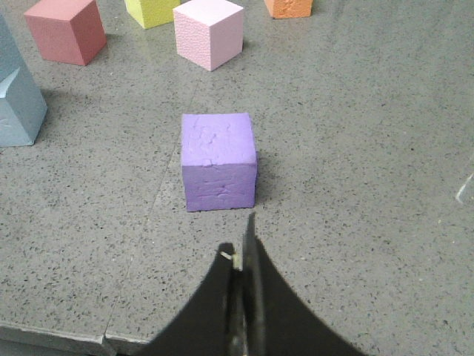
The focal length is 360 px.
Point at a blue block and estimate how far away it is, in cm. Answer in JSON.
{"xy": [24, 107], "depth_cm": 35.6}
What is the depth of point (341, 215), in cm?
31.5
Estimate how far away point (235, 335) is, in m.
0.08
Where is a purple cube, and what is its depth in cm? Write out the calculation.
Location: (218, 146)
Edge pixels: (217, 114), (220, 208)
Size in the image = √((220 - 217)² + (208 - 114)²) = 94 px
Physical size ≈ 8.0 cm
Depth = focal length · physical size / size in the image = 360 · 8.0 / 94 = 30.6 cm
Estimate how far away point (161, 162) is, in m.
0.35
